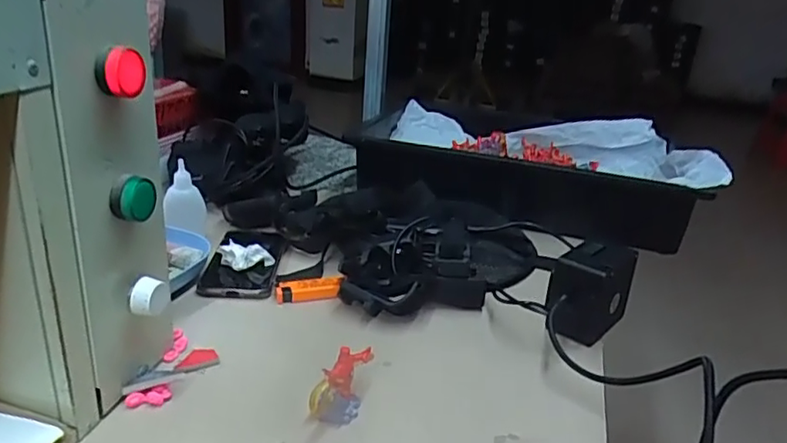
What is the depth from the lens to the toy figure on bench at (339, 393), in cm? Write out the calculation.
Edge pixels: (348, 346), (327, 423)
True size across the view: about 5.5 cm
Size in pixels = sqrt((348 - 327)^2 + (423 - 346)^2) = 80 px
Focal length: about 590 px
Depth = focal length * true size / size in pixels = 590 * 5.5 / 80 = 40.6 cm
